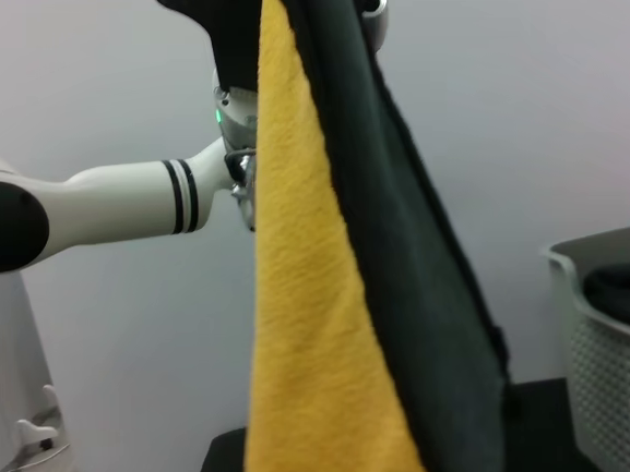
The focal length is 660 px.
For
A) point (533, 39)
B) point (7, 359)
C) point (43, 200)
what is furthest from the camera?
point (7, 359)

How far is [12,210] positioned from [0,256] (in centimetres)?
3.1

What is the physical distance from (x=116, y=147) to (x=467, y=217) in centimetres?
39.4

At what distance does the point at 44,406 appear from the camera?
9.844ft

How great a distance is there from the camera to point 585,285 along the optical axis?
1.698 ft

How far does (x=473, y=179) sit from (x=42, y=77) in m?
0.48

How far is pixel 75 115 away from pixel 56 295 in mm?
212

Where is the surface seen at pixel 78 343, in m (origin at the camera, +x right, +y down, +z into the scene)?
(-0.280, 0.128, 0.786)

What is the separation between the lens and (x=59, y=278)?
0.77 meters

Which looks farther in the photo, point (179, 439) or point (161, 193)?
point (179, 439)

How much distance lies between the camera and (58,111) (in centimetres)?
73.2

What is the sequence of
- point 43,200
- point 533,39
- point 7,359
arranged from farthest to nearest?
point 7,359 > point 533,39 > point 43,200

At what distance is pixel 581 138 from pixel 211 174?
0.42 metres

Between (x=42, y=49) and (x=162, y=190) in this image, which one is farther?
(x=42, y=49)

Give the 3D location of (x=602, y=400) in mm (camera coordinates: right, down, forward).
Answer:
(220, 127, 512)

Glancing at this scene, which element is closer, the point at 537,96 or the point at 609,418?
the point at 609,418

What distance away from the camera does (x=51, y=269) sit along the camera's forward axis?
769 mm

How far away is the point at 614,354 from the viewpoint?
482 mm

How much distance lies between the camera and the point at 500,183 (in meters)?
0.72

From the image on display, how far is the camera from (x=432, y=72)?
0.70 metres

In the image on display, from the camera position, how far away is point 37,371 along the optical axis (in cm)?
299.1

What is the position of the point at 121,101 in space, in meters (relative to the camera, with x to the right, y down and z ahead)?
(-0.211, -0.146, 0.726)

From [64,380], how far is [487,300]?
1.659 feet
